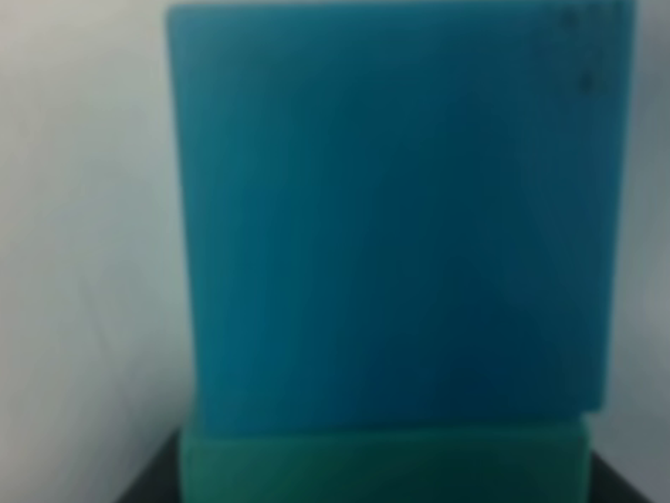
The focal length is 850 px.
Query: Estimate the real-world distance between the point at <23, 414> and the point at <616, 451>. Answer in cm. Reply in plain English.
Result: Straight-line distance, the point at <23, 414> to the point at <616, 451>: 7.9 cm.
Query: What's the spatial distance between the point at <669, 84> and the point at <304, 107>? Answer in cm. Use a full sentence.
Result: Going straight from the point at <669, 84> to the point at <304, 107> covers 5.1 cm.
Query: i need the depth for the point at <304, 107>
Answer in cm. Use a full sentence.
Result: The distance between the lens and the point at <304, 107> is 7.9 cm.
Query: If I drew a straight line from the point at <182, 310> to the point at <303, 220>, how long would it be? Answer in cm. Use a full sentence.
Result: The point at <182, 310> and the point at <303, 220> sit about 3.1 cm from each other.
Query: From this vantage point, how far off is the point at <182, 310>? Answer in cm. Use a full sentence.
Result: The depth of the point at <182, 310> is 10.7 cm.
